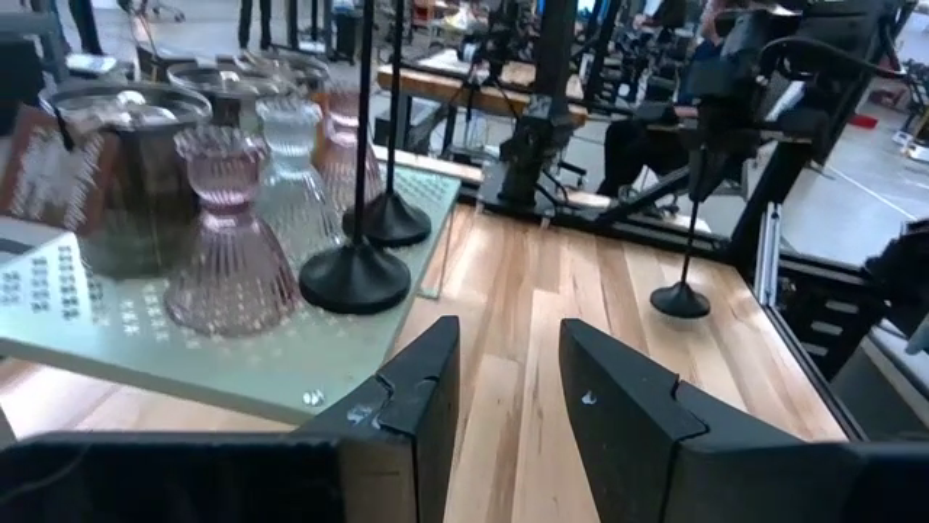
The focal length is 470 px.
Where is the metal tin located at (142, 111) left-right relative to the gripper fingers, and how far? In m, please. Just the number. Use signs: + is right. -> -0.181
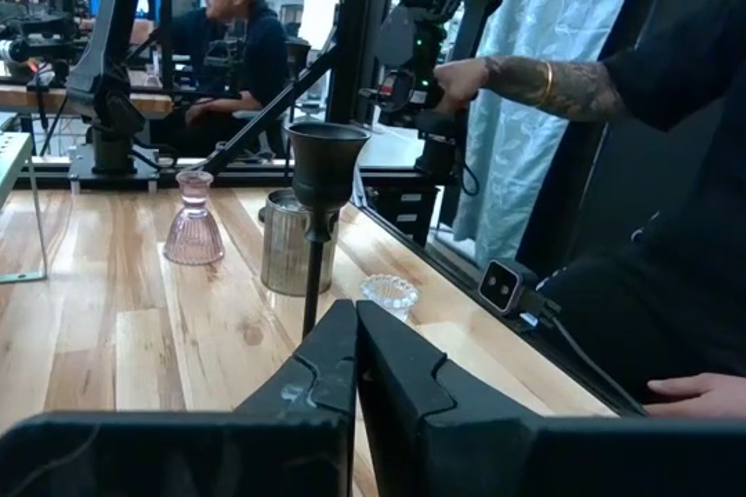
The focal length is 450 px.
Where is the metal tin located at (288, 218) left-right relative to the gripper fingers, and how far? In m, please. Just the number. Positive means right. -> -0.039
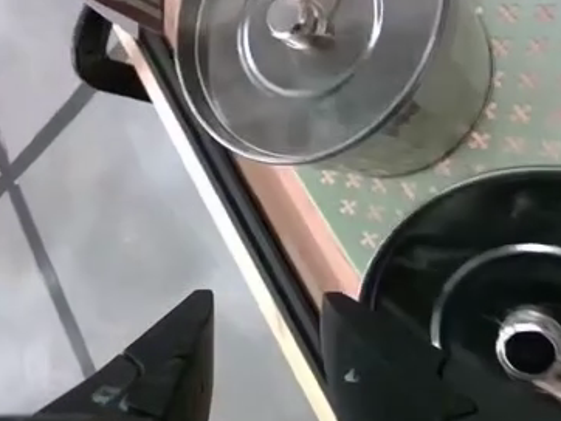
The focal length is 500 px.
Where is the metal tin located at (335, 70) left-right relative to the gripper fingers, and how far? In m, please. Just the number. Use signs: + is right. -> 0.015
